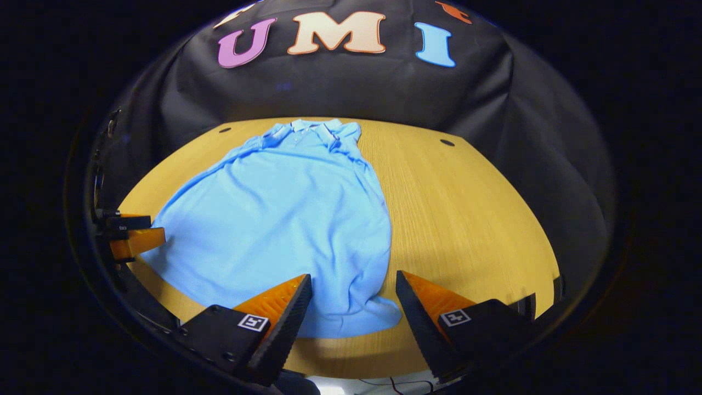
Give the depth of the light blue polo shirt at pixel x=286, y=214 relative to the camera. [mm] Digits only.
227
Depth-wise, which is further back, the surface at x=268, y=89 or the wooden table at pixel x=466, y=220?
surface at x=268, y=89
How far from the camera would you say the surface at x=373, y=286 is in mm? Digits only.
160
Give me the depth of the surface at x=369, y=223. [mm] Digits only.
227
